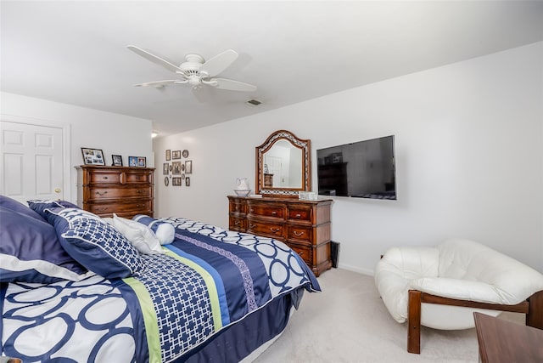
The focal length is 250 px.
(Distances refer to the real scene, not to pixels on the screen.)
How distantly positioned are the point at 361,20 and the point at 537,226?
2.40 m

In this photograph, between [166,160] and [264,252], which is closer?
[264,252]

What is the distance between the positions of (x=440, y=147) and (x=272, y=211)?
2189 millimetres

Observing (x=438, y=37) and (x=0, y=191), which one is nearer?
(x=438, y=37)

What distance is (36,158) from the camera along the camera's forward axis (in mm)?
3627

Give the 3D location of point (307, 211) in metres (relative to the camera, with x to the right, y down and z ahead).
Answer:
(0.47, 0.39, 3.29)

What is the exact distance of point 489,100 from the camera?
2.47 m

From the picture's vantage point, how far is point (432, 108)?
2.78m

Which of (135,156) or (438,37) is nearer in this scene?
(438,37)

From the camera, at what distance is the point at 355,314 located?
2311 millimetres

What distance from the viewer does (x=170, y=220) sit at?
2.76m

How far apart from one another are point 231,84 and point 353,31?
117 centimetres

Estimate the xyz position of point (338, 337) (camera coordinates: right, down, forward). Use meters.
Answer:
(0.53, 1.22, 1.98)

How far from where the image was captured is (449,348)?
71.5 inches

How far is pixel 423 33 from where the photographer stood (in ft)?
6.85

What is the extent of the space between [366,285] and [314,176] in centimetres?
159

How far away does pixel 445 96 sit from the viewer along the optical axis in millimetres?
2693

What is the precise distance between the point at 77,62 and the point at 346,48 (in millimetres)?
2627

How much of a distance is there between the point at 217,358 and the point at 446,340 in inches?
66.7

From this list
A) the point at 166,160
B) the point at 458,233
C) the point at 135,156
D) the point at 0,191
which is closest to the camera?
the point at 458,233

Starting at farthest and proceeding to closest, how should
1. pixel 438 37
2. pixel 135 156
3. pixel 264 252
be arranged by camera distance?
pixel 135 156
pixel 438 37
pixel 264 252

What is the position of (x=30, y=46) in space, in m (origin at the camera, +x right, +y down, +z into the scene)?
(-2.11, -1.19, 2.22)

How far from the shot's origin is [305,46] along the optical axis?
2.24 meters
